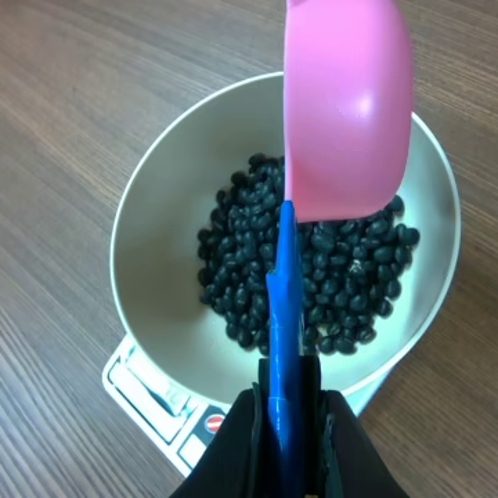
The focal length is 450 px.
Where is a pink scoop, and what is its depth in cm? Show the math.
Pixel: (349, 50)
Opposite edges: (285, 110), (411, 110)
Apparent size = 411 − 285 = 126 px
True size ≈ 3.5 cm
Distance = focal length × true size ÷ apparent size = 450 × 3.5 ÷ 126 = 12.5 cm
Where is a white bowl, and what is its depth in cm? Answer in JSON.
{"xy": [230, 129], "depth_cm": 25.7}
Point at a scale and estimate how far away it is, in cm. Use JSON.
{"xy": [180, 421], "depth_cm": 27.8}
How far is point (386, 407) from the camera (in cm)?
26.6
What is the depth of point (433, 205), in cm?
21.5
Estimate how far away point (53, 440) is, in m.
0.317
